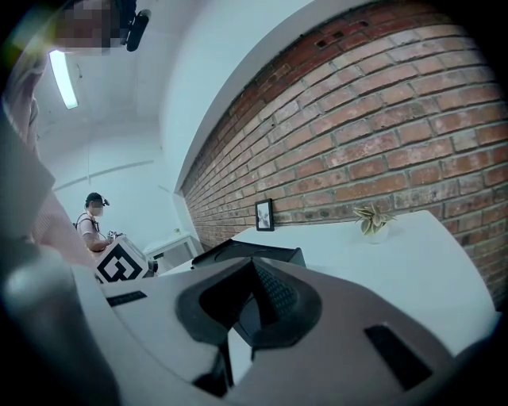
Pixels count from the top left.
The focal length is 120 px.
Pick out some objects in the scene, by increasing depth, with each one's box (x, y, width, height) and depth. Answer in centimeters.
- black plastic tray: [192, 239, 114, 29]; 30.9 cm
- white table: [143, 232, 55, 27]; 97.6 cm

